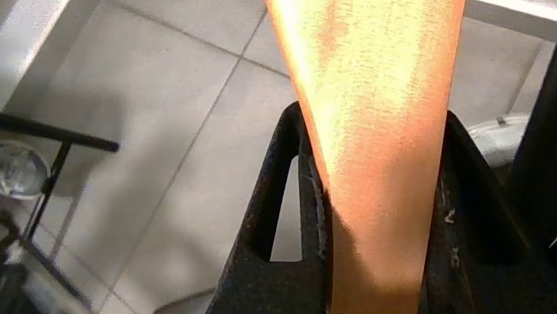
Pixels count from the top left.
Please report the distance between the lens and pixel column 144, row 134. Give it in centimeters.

132.8

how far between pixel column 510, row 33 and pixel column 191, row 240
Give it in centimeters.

79.2

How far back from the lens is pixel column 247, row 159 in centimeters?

111.0

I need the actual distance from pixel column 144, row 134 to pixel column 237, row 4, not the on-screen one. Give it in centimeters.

41.6

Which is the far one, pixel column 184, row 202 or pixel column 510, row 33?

pixel column 184, row 202

